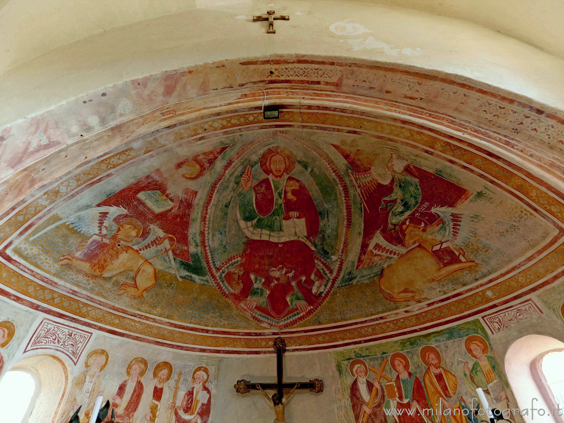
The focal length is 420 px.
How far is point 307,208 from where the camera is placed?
698 cm

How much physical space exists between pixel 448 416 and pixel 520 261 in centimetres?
226

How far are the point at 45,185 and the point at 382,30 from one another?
4.33 m

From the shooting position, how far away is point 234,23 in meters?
5.06

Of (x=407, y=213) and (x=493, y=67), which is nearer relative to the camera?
(x=493, y=67)

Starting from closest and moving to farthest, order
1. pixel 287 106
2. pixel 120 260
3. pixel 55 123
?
pixel 55 123, pixel 287 106, pixel 120 260

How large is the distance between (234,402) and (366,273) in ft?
9.39

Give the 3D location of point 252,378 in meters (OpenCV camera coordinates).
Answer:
(-0.47, 2.63, 6.57)

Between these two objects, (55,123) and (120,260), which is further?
(120,260)

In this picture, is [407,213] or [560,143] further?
[407,213]

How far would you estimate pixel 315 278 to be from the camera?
7.09m

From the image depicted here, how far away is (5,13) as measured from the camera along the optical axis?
13.7ft

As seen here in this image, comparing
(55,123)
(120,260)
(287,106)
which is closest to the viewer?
(55,123)

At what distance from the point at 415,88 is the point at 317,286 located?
12.0 feet

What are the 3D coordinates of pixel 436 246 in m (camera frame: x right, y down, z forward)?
(2.28, 0.51, 6.15)

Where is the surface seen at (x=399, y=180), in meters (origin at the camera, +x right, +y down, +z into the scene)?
(1.67, -0.44, 5.93)

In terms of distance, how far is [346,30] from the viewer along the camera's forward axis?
199 inches

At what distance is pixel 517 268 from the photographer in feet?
17.8

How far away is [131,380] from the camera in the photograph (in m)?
6.00

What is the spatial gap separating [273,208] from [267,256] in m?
0.84

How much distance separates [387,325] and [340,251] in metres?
1.37

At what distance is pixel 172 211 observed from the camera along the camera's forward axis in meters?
6.41

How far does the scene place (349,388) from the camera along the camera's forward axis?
6297 mm
